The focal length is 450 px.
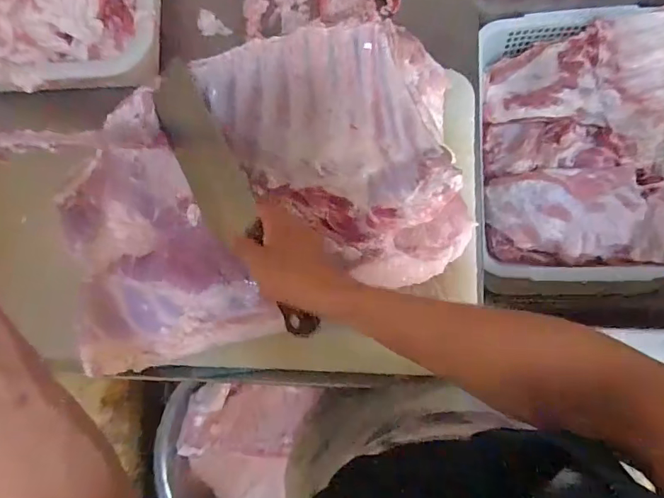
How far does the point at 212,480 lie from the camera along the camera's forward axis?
4.055ft

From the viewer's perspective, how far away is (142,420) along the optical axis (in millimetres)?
1160

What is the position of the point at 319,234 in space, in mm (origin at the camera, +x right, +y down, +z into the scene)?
(-13, -15, 469)

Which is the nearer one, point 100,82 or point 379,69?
point 379,69

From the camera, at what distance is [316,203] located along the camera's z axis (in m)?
0.468

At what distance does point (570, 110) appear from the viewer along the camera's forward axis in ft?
2.531

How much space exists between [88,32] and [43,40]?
56 millimetres

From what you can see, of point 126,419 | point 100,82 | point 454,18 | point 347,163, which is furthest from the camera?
point 126,419

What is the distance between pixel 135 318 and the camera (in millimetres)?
470

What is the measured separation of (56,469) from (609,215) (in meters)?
0.776

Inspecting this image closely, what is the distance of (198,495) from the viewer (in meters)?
1.235

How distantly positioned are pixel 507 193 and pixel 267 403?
865 millimetres

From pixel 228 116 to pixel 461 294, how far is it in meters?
0.320

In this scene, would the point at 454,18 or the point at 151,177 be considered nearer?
the point at 151,177

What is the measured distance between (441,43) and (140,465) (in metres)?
1.229

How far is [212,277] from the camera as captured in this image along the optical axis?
1.552ft

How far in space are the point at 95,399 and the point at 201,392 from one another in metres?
0.264

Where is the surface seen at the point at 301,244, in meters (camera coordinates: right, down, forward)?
(-0.032, -0.005, 0.472)

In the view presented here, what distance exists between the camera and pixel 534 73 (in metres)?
0.794

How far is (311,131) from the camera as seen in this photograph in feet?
1.554

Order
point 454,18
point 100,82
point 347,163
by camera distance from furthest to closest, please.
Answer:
point 454,18 > point 100,82 > point 347,163

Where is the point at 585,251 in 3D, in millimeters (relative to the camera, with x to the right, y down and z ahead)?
(410, 3, 731)

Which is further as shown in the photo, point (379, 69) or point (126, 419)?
point (126, 419)
